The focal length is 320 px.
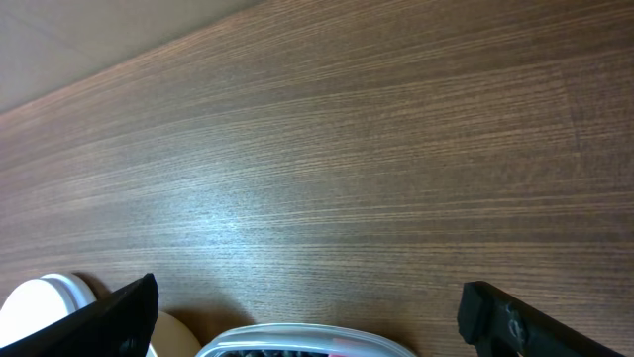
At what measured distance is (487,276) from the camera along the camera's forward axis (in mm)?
208

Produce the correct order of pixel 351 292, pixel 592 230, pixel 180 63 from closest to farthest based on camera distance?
pixel 592 230
pixel 351 292
pixel 180 63

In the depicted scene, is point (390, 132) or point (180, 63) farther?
point (180, 63)

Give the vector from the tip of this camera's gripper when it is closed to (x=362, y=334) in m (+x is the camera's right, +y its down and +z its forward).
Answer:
(0.026, 0.049, 0.077)

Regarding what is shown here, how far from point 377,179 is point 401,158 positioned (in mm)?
24

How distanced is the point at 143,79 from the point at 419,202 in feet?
1.111

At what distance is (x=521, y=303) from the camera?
0.077 m

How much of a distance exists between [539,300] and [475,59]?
16.7 centimetres

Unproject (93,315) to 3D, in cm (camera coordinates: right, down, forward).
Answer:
(-4.7, 3.0, 6.8)

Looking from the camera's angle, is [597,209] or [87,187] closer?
[597,209]

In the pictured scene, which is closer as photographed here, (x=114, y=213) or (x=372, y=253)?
(x=372, y=253)

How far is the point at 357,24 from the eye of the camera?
0.273m

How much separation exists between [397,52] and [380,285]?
18.1cm

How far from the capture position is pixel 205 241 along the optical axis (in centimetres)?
30.4

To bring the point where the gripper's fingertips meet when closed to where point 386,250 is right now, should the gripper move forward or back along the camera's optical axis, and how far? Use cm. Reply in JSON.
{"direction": "forward", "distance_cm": 14.1}

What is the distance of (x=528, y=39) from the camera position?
219mm

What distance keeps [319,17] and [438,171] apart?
17.4 cm

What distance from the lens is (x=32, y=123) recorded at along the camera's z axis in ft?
1.509

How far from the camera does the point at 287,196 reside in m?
0.276

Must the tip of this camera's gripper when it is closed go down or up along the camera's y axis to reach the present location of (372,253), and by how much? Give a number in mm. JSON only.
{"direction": "down", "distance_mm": 22}

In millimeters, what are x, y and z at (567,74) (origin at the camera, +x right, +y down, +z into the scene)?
(165, -67, 207)

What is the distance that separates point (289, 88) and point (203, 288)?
0.200 metres

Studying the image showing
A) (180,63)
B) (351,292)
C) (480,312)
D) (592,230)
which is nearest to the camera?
(480,312)

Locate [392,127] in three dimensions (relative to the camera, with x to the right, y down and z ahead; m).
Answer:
(0.061, -0.039, 0.248)

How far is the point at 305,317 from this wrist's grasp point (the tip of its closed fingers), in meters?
0.176

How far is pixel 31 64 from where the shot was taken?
404 mm

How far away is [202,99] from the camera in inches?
13.09
